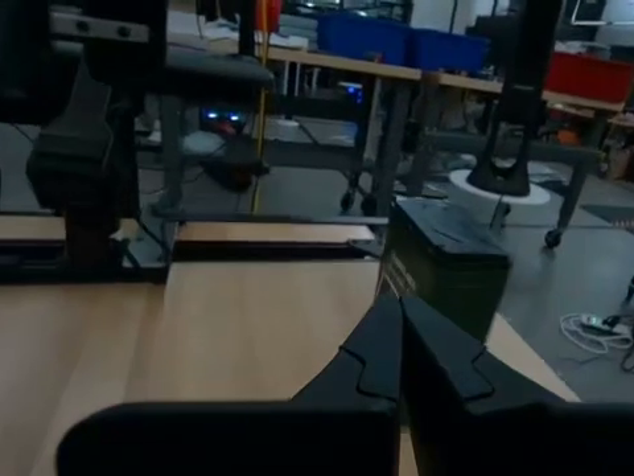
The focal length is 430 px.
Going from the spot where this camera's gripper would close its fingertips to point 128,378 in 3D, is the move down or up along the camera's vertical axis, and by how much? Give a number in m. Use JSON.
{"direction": "down", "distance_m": 0.102}

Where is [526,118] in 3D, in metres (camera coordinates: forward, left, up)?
(1.471, -0.749, 0.428)

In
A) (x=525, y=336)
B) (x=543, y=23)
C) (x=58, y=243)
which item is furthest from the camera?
(x=525, y=336)

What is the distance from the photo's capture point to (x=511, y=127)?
1568mm

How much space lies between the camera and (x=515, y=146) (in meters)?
1.602

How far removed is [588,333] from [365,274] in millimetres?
1999

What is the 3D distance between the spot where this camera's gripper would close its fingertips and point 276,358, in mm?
117

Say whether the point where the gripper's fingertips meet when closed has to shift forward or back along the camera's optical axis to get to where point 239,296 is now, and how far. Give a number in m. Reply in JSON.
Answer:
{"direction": "forward", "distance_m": 0.150}

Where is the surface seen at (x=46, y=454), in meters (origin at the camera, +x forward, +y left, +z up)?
(0.315, 0.187, -0.150)

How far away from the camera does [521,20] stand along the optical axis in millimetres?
1349

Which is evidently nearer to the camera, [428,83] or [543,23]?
[543,23]

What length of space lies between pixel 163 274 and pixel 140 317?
0.237 ft

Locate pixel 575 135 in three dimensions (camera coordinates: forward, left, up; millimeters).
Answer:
(2771, -1762, 700)

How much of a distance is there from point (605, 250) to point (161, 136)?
9.605 ft

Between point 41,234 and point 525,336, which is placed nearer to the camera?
point 41,234

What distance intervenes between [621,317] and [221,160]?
232.1 centimetres

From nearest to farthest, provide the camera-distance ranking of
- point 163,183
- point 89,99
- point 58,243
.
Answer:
point 89,99 → point 58,243 → point 163,183

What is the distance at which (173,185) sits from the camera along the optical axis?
8.590 ft

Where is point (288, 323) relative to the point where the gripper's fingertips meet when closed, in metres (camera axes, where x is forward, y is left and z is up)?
(0.129, 0.036, -0.027)

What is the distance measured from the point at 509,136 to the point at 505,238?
4.469ft

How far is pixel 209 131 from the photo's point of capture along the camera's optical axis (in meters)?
2.931

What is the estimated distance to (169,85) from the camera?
32.17 inches

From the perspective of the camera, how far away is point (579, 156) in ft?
8.189

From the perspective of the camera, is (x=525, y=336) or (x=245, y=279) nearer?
(x=245, y=279)

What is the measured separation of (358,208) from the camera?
2890mm

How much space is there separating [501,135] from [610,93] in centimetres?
117.8

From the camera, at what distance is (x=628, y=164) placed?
14.709 feet
